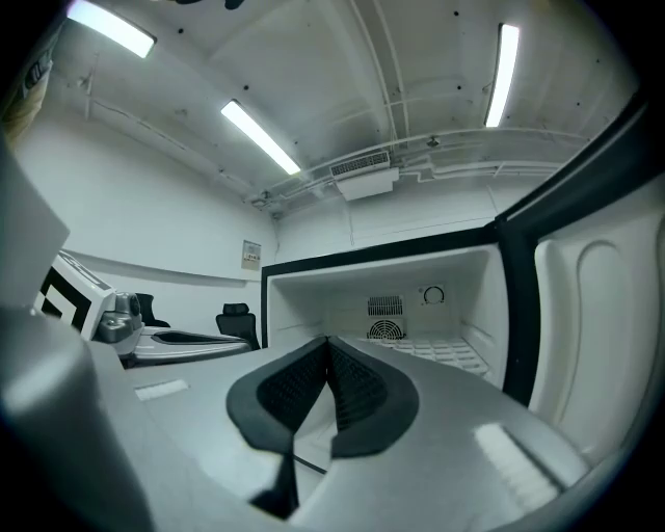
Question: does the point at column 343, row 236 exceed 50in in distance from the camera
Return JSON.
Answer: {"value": true}

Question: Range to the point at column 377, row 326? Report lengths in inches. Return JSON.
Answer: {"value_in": 14.6}

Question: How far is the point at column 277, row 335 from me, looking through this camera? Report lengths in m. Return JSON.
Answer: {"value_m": 0.299}

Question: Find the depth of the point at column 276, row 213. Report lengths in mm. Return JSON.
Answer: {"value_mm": 3454}

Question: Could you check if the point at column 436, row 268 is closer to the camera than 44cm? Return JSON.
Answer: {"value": true}

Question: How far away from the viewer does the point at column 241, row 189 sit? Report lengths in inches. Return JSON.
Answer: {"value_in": 100.3}

